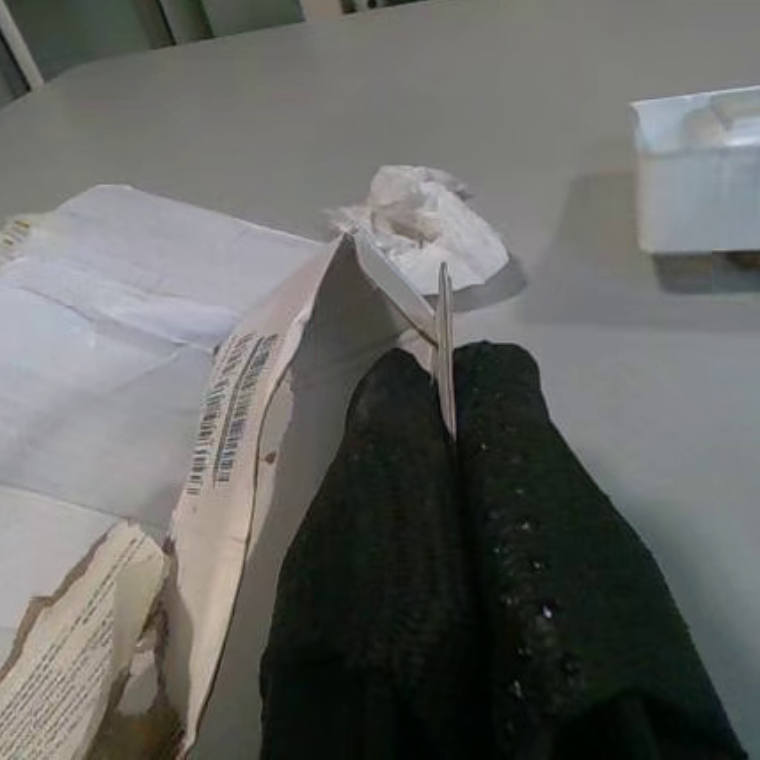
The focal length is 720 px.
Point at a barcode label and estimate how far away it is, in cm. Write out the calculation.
Pixel: (226, 405)
Edge pixels: (198, 493), (253, 335)
Apparent size = √((253 − 198)² + (493 − 335)²) = 167 px
Real size ≈ 2.8 cm
Distance = focal length × real size ÷ apparent size = 720 × 2.8 ÷ 167 = 12.1 cm
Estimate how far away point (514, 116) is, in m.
0.374
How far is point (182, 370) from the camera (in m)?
0.158
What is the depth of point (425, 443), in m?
0.072
